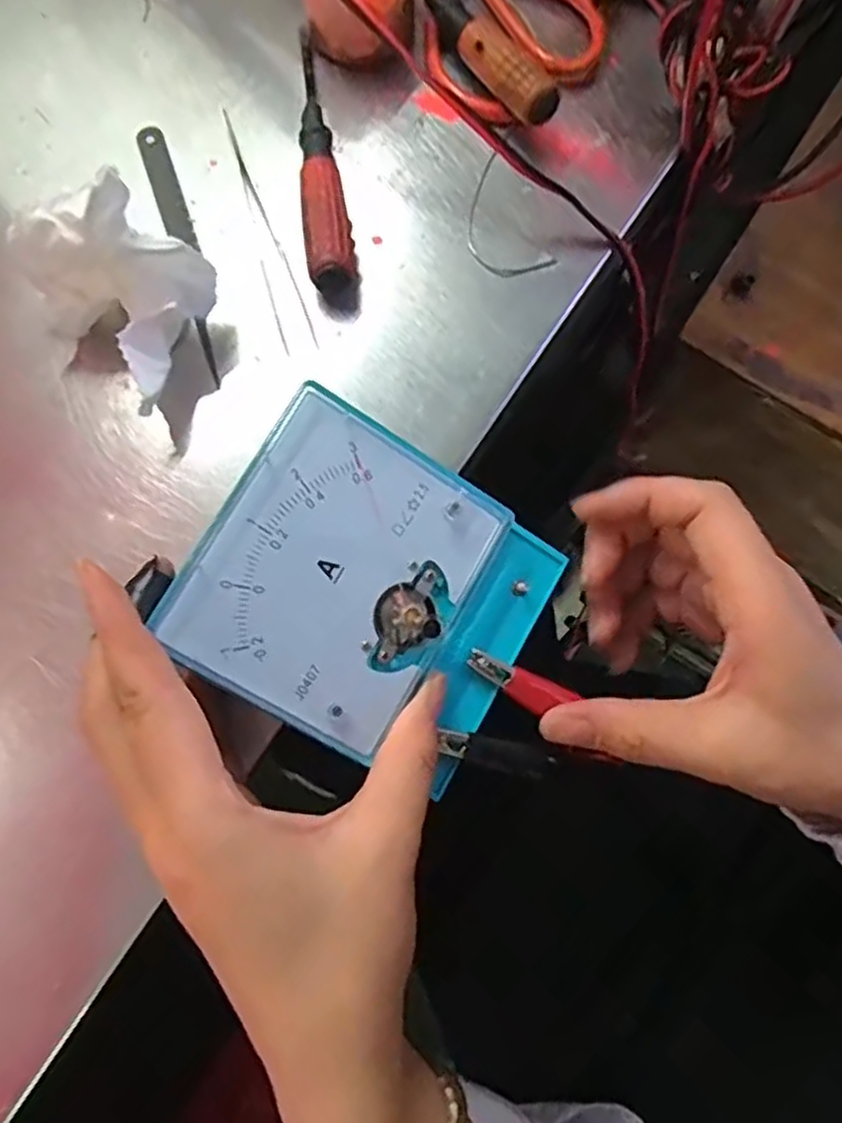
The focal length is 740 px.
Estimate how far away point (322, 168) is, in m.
0.300
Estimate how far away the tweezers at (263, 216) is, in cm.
30.7
